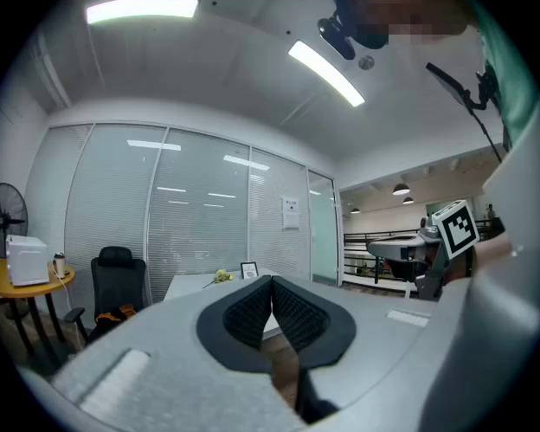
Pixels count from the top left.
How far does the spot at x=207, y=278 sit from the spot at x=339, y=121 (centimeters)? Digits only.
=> 359
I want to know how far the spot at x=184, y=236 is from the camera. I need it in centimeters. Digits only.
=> 123
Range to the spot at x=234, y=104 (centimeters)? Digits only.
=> 177
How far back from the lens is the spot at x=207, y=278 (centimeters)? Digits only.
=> 114
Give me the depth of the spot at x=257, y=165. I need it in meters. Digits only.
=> 1.83
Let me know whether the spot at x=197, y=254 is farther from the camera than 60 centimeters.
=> yes
